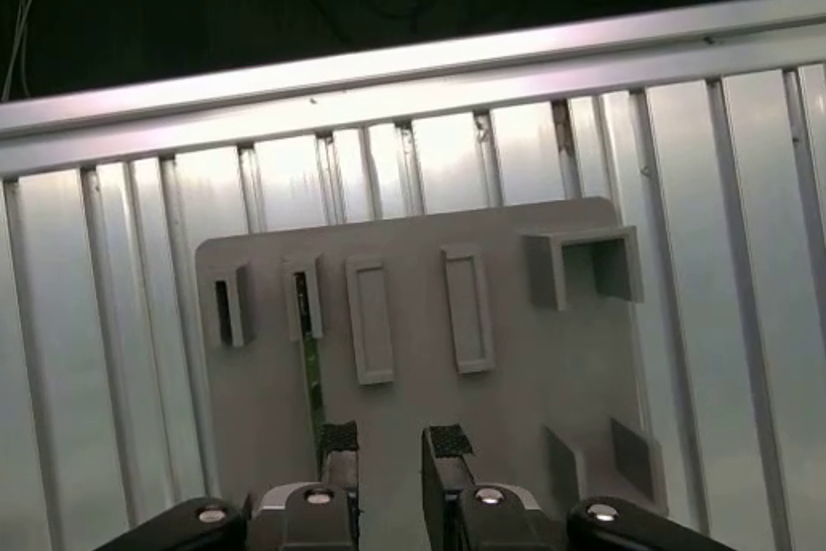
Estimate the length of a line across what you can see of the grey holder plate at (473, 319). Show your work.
Real size: about 20.6 cm
Edges: (213, 422), (636, 375)
Size in pixels = sqrt((636 - 213)^2 + (422 - 375)^2) = 426 px
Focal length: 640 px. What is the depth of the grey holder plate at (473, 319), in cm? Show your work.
Depth = focal length * real size / size in pixels = 640 * 20.6 / 426 = 30.9 cm
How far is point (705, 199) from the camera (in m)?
0.315
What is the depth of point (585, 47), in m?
0.315
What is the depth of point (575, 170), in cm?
32.0
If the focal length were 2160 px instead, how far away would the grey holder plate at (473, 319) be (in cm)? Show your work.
Depth = focal length * real size / size in pixels = 2160 * 20.6 / 426 = 104.5 cm
